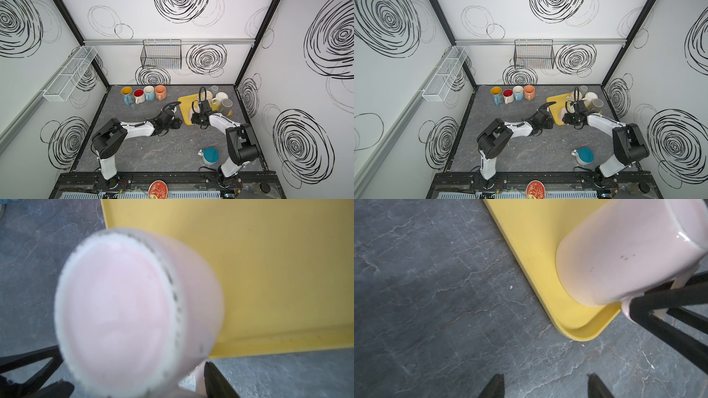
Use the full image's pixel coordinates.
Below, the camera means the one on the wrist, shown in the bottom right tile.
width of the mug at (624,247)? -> 6.8 cm
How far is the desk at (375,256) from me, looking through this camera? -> 12.0 cm
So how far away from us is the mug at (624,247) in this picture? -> 12.5 cm
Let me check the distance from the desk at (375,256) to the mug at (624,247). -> 16.9 cm
